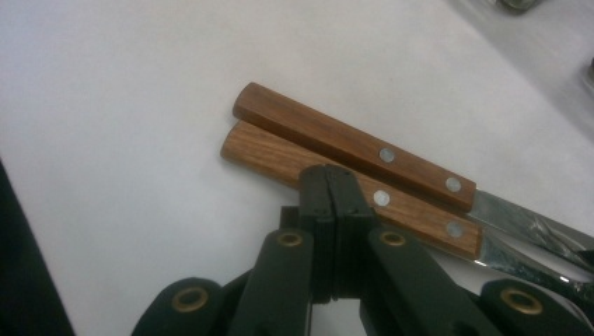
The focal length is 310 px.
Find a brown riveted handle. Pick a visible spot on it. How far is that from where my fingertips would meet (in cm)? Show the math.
Where the fingertips would meet: pixel (320, 185), depth ≈ 11.2 cm
Brown riveted handle: pixel (271, 111), depth ≈ 10.0 cm
Ahead = object depth - fingertip depth = 10.0 - 11.2 = -1.2 cm
Right of the fingertips ≈ -1.7 cm
Down from the fingertips ≈ -2.5 cm
Total distance = sqrt(ahead^2 + right^2 + down^2) = sqrt((-1.2)^2 + (-1.7)^2 + (-2.5)^2) = 3.3 cm
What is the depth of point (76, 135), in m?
0.12
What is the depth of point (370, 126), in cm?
13.2
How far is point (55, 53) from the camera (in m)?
0.13
